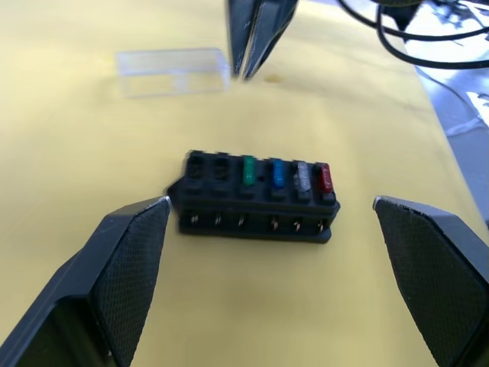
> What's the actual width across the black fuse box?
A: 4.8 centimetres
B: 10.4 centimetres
A
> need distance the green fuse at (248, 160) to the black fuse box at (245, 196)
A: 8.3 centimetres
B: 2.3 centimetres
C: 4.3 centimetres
B
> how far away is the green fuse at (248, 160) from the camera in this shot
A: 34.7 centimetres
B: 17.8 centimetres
B
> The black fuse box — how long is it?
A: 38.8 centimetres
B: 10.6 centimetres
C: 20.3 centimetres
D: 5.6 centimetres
B
